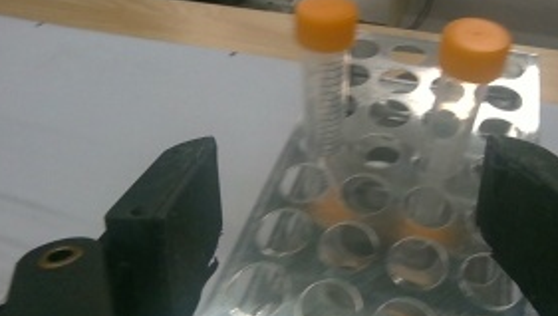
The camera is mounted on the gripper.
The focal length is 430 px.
- Is the metal rack seen at (366, 311) more in the foreground than the spot at (378, 82)?
- yep
- From where the camera is, is the spot at (437, 291) the more distant one compared to the spot at (533, 50)?
- nope
- I'm trying to tell which is farther from the camera, the spot at (32, 169) or the spot at (304, 295).
- the spot at (32, 169)
- what depth is the spot at (259, 315) at
- around 134 mm
- The spot at (58, 102) closer than 200 mm to the lens?
- nope
